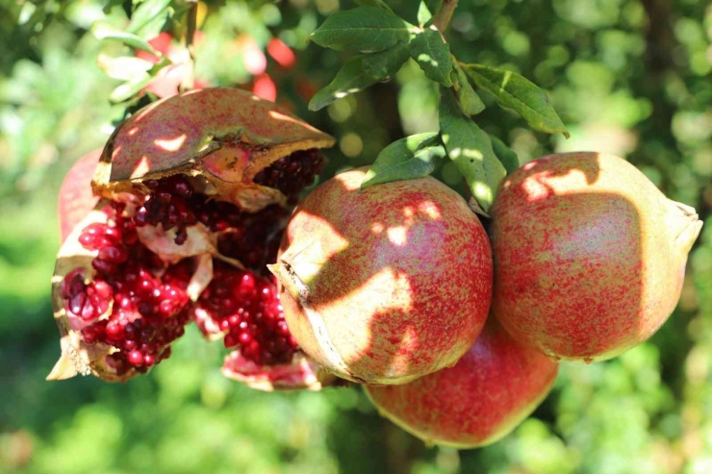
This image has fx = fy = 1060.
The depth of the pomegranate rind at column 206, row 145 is 38 centimeters.
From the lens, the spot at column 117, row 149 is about 39 centimeters away.
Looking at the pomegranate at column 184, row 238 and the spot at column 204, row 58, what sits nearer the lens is the pomegranate at column 184, row 238.
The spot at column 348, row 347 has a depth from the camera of 36 centimeters.
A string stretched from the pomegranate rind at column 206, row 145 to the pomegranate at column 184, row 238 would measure 5 centimeters.
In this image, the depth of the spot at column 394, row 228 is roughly 35 centimeters.
